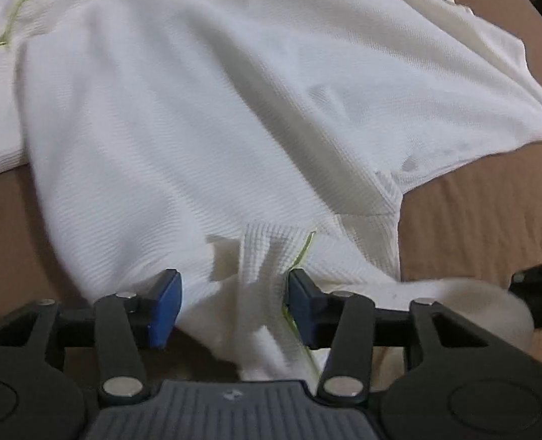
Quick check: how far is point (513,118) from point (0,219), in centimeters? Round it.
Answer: 43 centimeters.
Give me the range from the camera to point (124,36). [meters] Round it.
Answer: 0.22 meters.
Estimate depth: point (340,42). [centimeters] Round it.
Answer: 29 centimeters.
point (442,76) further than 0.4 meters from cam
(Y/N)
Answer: N.
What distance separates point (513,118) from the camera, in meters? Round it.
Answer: 0.31 meters.
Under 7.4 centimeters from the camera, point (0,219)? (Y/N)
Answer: N.
